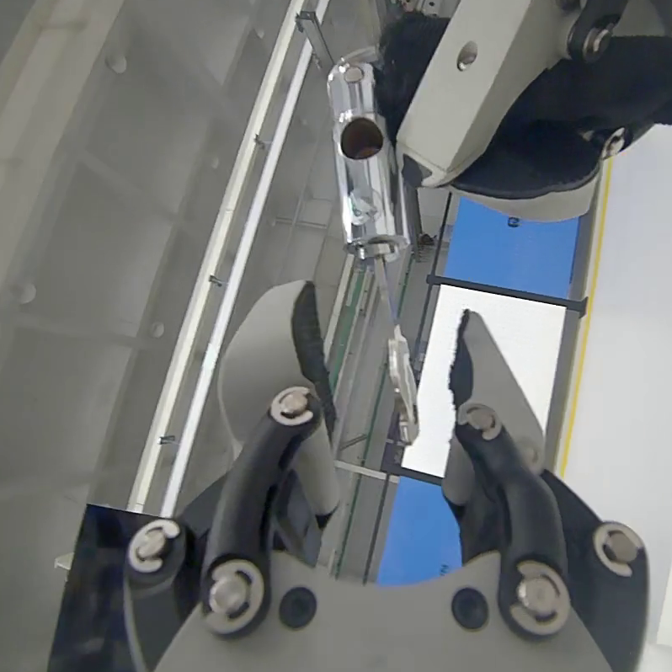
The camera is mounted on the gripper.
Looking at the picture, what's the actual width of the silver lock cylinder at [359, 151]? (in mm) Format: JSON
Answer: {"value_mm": 16}
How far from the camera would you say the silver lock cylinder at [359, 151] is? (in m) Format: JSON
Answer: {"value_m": 0.109}
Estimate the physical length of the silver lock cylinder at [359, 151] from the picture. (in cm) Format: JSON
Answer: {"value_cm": 5.9}
